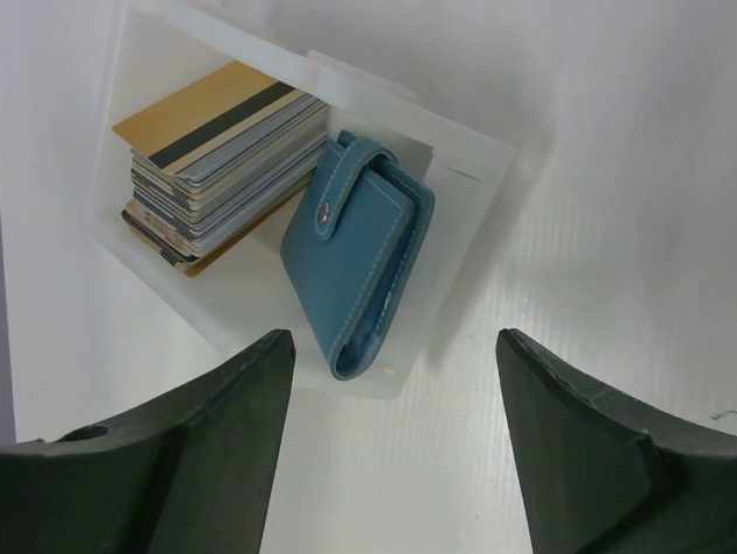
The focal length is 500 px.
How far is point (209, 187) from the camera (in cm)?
22.2
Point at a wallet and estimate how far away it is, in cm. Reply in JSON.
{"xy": [362, 249], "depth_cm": 19.1}
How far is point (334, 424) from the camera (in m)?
0.28
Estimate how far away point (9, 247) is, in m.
0.48
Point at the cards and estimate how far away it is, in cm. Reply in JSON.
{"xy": [216, 140], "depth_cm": 22.3}
